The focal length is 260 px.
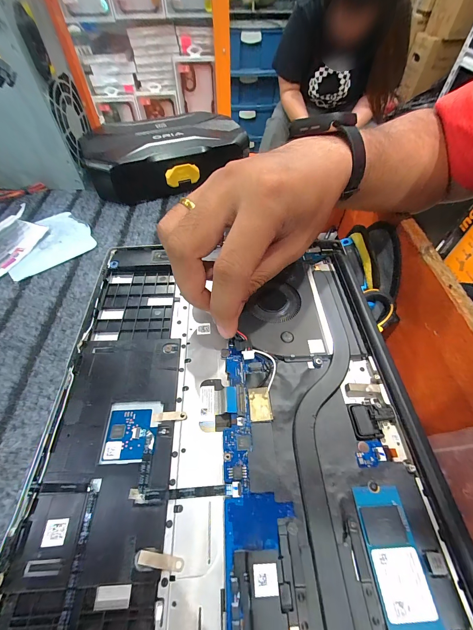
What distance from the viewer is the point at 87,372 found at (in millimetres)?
169

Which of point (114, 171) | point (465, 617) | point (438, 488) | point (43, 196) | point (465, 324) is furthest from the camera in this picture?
point (43, 196)

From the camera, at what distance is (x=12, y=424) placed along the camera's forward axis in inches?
6.33

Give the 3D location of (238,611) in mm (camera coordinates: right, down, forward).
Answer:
(1, 121, 107)

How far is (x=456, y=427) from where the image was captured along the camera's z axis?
0.23 meters

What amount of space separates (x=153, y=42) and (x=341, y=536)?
923 mm

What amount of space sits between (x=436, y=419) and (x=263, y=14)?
2009mm

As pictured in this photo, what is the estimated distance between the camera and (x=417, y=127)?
0.24m

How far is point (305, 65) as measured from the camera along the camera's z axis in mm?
1042

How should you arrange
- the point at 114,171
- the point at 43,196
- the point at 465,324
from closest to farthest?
the point at 465,324 → the point at 114,171 → the point at 43,196

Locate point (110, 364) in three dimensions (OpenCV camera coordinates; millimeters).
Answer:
(-82, 32, 173)

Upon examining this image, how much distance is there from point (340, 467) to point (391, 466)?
0.089 ft

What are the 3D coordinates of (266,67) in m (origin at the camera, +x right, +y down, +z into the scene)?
(0.171, -1.430, 1.526)

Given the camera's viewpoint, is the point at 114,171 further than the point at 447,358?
Yes

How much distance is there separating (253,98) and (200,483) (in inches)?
82.70

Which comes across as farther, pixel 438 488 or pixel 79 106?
pixel 79 106

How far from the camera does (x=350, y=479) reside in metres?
0.14

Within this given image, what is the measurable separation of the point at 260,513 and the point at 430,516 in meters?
0.08

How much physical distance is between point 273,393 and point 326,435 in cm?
3.7

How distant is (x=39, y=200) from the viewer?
301 millimetres

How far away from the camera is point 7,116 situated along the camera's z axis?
25.6 cm

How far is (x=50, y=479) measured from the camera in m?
0.13

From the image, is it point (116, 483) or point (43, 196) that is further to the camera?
point (43, 196)
